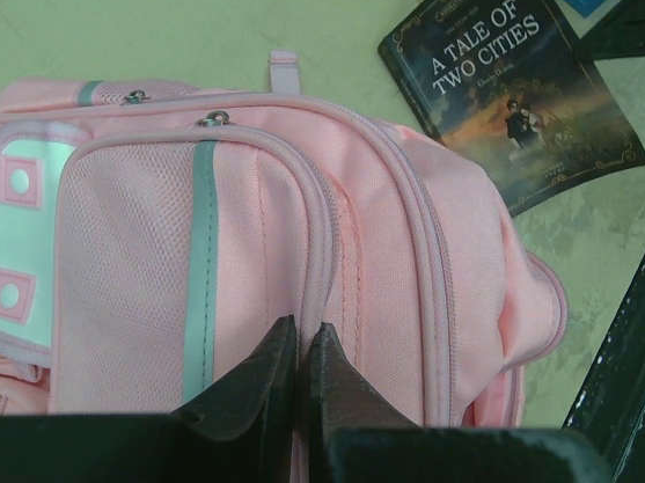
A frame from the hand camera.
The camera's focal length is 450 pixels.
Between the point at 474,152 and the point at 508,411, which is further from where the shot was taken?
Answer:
The point at 474,152
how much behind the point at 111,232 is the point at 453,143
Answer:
256 millimeters
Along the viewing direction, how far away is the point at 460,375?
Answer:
165 millimeters
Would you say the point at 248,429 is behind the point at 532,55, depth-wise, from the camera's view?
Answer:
No
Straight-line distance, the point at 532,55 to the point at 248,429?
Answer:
389 millimeters
